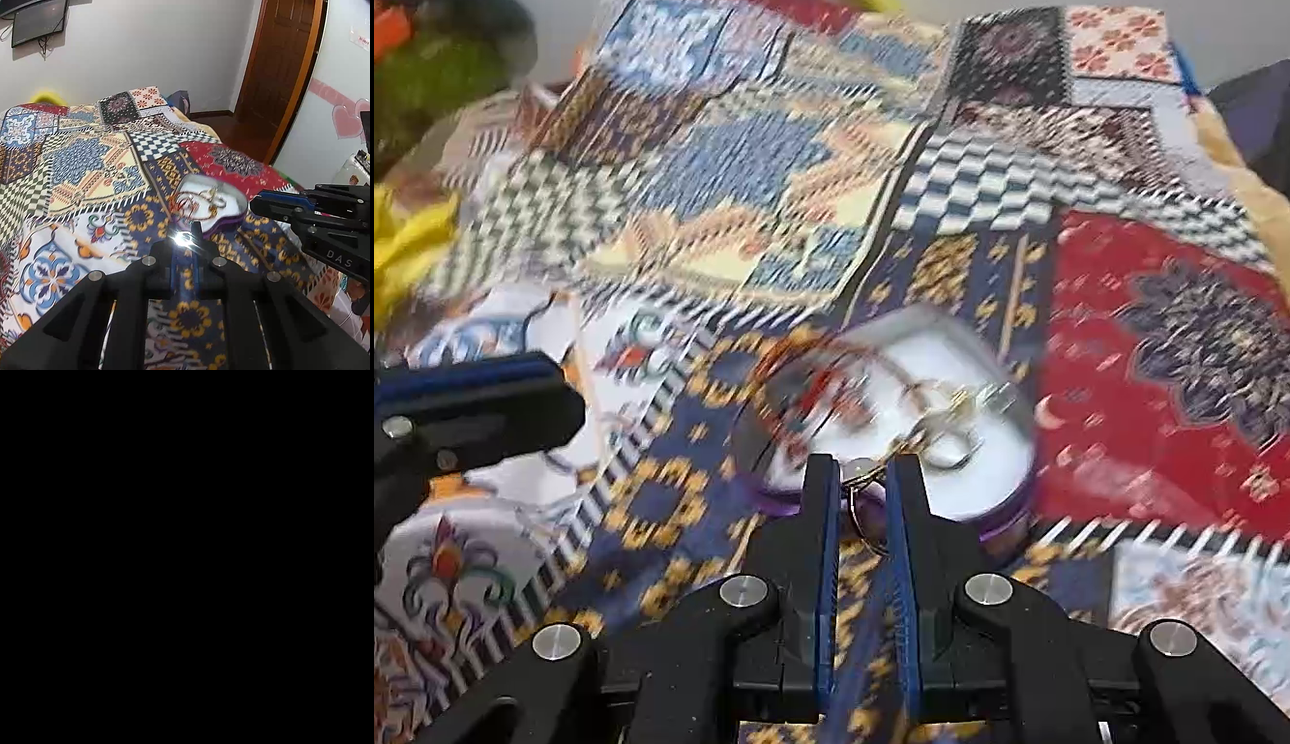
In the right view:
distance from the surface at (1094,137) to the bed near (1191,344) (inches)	14.9
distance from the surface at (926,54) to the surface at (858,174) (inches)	16.9
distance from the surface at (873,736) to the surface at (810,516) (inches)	3.6
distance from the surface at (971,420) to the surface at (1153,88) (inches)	21.7
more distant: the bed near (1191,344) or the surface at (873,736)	bed near (1191,344)
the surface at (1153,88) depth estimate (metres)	0.529
